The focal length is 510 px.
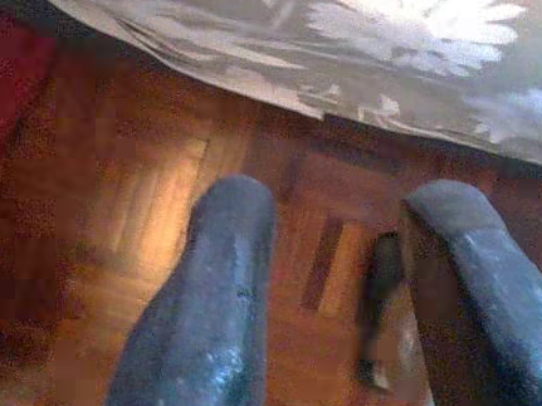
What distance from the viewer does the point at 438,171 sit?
628mm

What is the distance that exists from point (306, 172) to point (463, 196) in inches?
21.95

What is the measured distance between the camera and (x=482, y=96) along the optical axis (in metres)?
0.31

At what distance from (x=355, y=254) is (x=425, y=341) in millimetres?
564

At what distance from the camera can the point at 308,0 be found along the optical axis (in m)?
0.27

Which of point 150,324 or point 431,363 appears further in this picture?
point 431,363

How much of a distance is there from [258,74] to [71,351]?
0.48 m

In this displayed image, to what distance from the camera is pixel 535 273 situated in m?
0.07

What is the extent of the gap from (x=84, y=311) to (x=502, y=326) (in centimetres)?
69.3

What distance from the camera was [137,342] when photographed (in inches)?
2.48

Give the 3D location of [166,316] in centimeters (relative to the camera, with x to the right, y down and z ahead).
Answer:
(-1.3, 1.4, 6.3)

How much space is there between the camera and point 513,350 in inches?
2.28

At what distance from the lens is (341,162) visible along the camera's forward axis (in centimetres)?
63.9

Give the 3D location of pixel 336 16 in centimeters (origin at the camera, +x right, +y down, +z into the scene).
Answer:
(3.7, -10.5, 27.9)

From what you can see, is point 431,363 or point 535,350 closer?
point 535,350

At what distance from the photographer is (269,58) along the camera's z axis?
36.9 cm

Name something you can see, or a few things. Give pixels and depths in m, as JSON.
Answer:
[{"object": "wooden parquet floor", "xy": [145, 215], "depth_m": 0.666}]

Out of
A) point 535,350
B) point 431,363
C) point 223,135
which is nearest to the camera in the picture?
point 535,350
